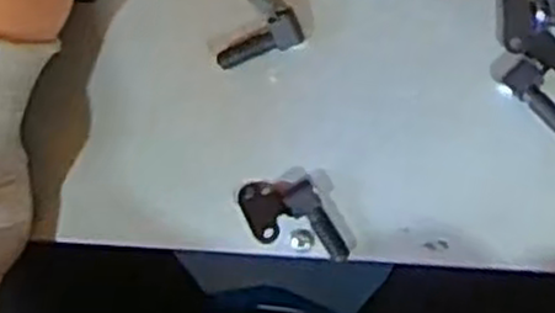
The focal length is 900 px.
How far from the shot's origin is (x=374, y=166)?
0.373 m

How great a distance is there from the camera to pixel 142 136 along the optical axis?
37.7 centimetres

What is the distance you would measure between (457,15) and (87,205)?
172 mm

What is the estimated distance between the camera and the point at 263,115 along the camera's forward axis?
37.4cm

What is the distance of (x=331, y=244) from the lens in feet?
1.235

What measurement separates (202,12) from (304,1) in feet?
0.138

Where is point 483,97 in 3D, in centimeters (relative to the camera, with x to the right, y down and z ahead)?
(8.5, -2.4, 36.7)

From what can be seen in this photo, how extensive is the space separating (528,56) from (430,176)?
64 millimetres

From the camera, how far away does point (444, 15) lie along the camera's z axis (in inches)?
14.37

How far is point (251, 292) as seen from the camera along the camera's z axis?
2.229 ft

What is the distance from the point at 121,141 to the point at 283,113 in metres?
0.068

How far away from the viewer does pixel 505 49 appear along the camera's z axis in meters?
0.364

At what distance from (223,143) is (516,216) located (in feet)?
0.410

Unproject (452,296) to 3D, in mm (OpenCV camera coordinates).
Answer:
(110, 88, 565)

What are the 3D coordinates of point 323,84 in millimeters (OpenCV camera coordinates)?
(19, -30, 373)

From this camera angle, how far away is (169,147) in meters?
0.376

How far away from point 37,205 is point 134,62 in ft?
0.233

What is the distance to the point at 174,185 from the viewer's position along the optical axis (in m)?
0.378
